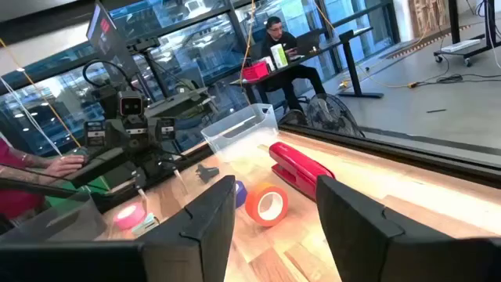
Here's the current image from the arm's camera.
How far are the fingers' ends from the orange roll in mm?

260

